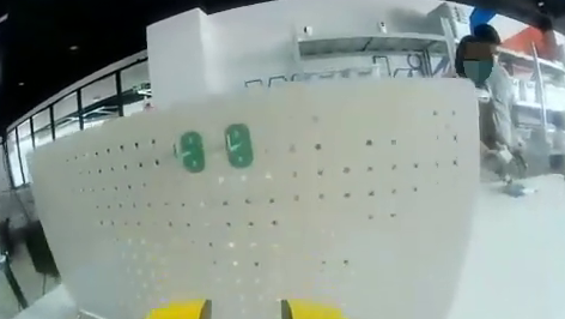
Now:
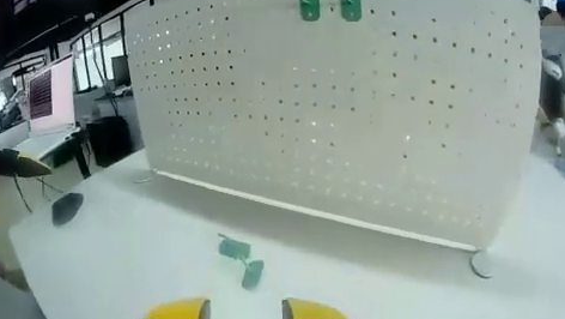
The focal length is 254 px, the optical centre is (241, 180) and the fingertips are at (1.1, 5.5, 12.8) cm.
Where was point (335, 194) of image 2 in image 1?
[270, 316]
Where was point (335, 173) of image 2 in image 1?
[266, 293]
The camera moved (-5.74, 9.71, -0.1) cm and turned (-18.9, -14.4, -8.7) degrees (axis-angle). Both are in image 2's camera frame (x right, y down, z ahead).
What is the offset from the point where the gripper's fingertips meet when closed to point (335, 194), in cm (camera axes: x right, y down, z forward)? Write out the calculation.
Same point in image 1: (270, 316)
Lens distortion: too large to triangulate
Depth ≈ 36.0 cm
Right of the camera ≈ 14.0 cm
Down from the camera ≈ 2.1 cm
Offset = (right, down, depth) - fingertips = (14.0, 2.1, 36.0) - (1.1, 5.5, 12.8) = (12.9, -3.4, 23.2) cm
Would the fingertips close on that exact spot? no
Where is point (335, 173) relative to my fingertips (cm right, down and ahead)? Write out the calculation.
Same point in image 1: (266, 293)
Lens distortion: too large to triangulate
Depth ≈ 34.5 cm
Right of the camera ≈ 13.4 cm
Down from the camera ≈ -1.1 cm
Offset = (right, down, depth) - fingertips = (13.4, -1.1, 34.5) - (1.1, 5.5, 12.8) = (12.3, -6.6, 21.7) cm
Would the fingertips close on that exact spot? no
